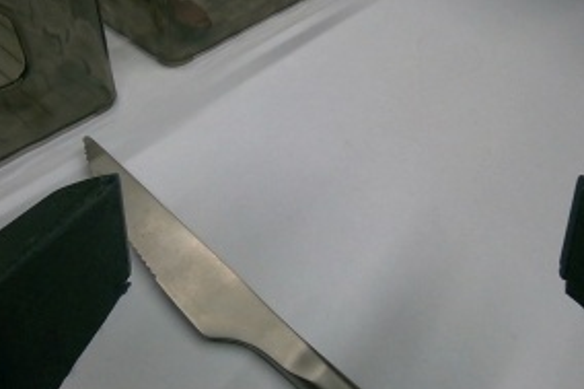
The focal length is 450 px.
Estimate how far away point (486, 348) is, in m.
0.152
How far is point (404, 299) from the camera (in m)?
0.160
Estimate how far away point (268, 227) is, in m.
0.173
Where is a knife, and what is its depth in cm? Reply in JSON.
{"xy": [219, 301], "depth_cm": 14.8}
